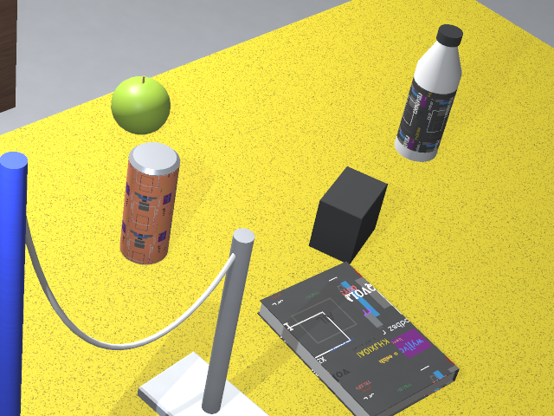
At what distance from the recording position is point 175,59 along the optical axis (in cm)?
325.6

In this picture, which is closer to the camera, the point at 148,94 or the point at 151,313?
the point at 151,313

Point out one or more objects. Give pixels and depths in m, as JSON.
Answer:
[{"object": "box", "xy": [347, 215], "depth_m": 1.277}, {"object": "bottle", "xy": [430, 97], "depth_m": 1.421}]

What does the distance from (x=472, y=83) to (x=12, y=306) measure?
1019 millimetres

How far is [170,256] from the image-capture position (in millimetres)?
1280

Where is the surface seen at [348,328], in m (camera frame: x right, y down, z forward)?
(0.074, 0.126, 1.212)

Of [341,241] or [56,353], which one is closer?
[56,353]

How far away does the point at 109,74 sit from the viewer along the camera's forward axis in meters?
3.149

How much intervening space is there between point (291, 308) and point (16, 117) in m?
1.881

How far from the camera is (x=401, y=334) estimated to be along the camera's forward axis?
3.998 feet

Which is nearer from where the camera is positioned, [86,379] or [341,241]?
[86,379]

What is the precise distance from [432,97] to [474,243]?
18.8 centimetres

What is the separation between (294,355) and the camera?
47.19 inches

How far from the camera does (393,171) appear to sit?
57.55 inches

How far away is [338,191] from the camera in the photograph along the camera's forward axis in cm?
129.9

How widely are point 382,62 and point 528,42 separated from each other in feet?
0.849

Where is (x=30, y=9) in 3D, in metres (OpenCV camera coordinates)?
(-0.705, -0.566, 3.327)

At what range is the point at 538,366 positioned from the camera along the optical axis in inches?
48.98
